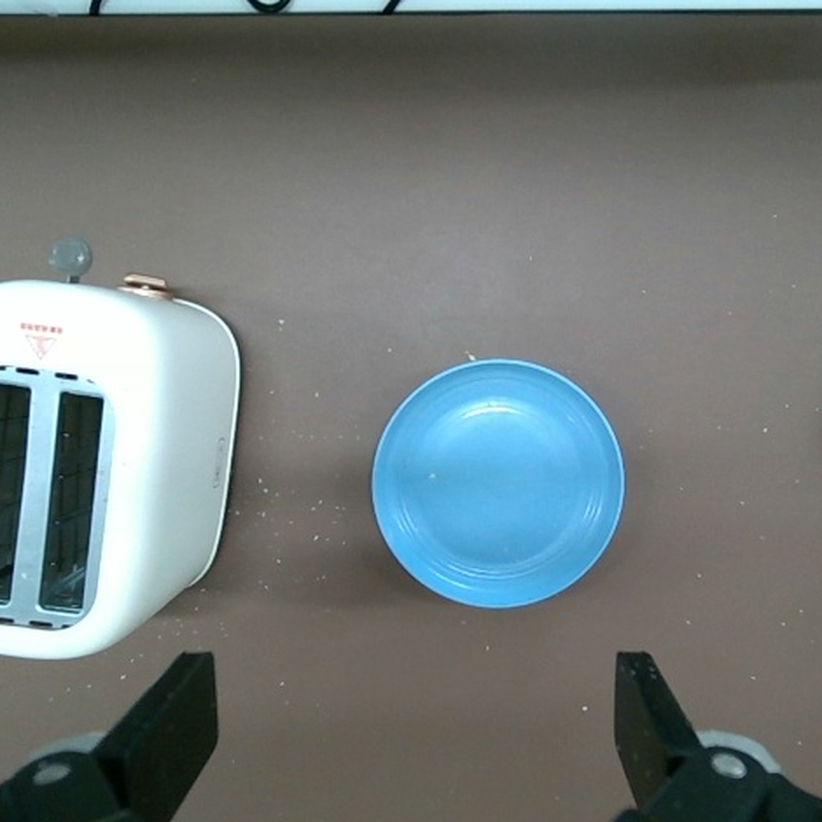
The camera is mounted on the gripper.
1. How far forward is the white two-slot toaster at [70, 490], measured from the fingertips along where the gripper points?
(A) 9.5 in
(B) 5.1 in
A
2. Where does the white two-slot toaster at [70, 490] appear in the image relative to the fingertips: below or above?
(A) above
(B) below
A
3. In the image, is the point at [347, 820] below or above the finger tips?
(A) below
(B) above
A
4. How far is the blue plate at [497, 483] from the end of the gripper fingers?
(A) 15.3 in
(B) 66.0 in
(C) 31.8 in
A
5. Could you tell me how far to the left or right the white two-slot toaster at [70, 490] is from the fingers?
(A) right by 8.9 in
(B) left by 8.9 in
B
